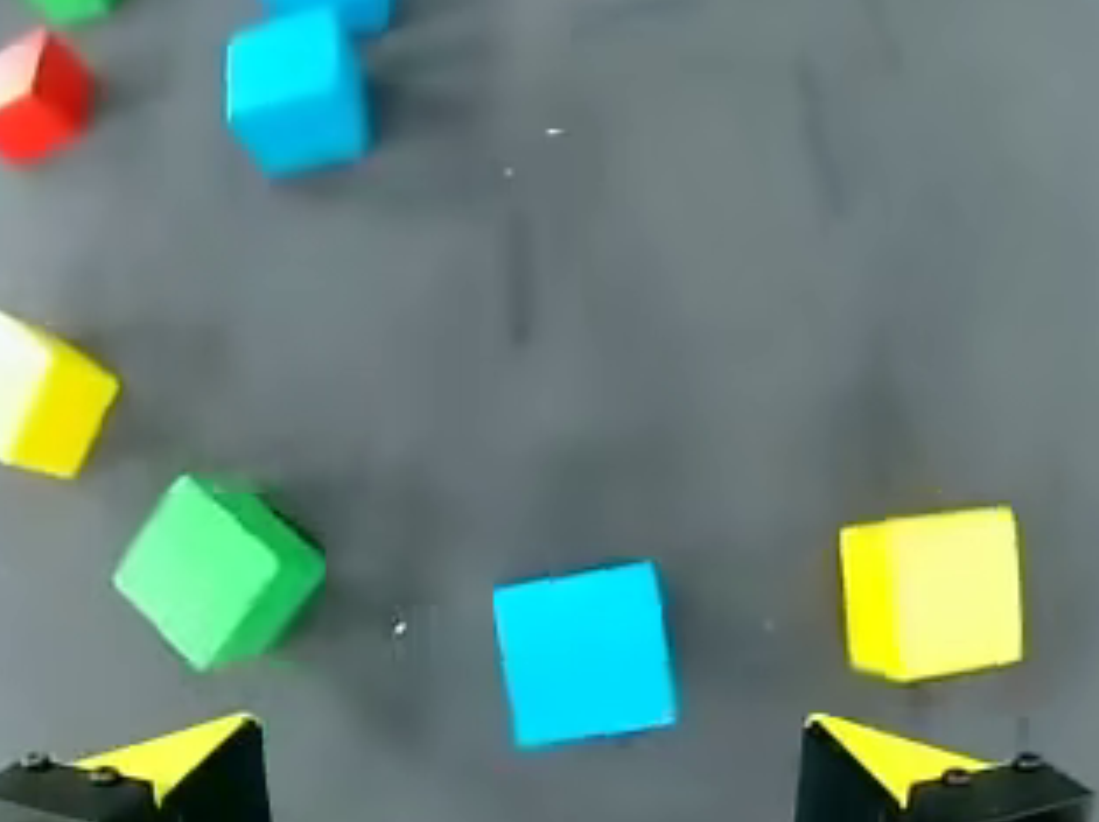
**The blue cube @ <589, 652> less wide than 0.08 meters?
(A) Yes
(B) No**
A

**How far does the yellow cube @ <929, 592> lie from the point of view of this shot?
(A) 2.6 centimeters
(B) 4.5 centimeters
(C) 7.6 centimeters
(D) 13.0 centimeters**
D

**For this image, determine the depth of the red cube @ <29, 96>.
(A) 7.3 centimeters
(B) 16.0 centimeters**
B

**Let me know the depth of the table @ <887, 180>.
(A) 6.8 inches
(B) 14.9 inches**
A

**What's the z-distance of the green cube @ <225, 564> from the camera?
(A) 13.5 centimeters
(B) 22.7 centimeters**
A

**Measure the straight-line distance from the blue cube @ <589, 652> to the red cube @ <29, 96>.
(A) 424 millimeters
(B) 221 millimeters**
B

